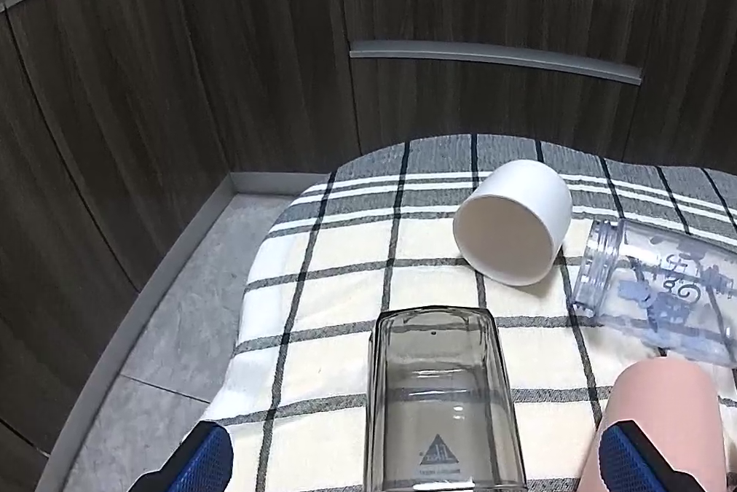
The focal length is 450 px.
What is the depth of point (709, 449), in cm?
15.2
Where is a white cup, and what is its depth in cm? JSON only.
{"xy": [512, 226], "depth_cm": 26.1}
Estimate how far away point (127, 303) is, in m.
0.81
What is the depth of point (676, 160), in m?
0.84
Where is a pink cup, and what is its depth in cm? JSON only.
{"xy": [669, 396], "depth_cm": 17.2}
